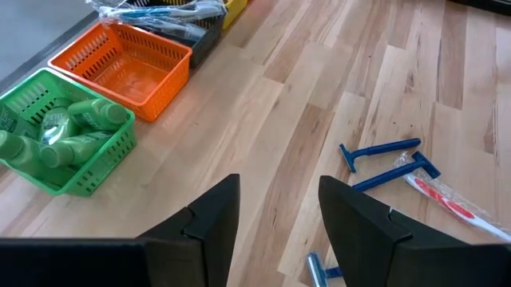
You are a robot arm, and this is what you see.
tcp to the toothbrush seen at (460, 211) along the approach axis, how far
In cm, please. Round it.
17 cm
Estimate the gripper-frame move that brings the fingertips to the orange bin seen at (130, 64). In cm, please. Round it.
left: 21 cm / up: 4 cm / forward: 33 cm
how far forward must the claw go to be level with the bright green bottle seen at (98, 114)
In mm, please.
177 mm
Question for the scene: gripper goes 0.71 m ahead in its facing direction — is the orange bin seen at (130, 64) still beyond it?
no
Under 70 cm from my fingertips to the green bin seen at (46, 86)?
yes
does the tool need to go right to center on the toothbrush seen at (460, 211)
yes
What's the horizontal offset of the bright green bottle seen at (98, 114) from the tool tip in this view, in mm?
left: 183 mm
